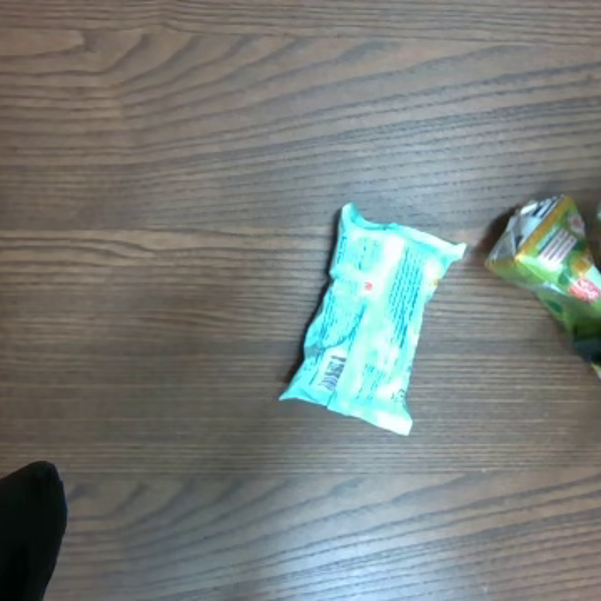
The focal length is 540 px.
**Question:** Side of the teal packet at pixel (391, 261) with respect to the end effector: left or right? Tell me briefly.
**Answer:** Right, judging by the image.

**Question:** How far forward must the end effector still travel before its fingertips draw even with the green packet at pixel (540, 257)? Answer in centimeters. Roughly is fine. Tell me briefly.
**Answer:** The green packet at pixel (540, 257): 21 cm.

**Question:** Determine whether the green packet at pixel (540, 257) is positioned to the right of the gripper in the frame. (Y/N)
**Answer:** Y

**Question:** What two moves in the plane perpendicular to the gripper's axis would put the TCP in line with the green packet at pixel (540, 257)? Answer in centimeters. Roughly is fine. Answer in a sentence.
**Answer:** Move the gripper 11 cm right and 4 cm down.

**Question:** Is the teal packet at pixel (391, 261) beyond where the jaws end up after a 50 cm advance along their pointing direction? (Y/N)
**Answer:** N

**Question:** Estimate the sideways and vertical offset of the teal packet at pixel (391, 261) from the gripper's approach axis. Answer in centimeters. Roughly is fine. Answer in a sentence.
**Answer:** Aligning the claw with the teal packet at pixel (391, 261) in gripper coordinates takes 3 cm right and 5 cm down.

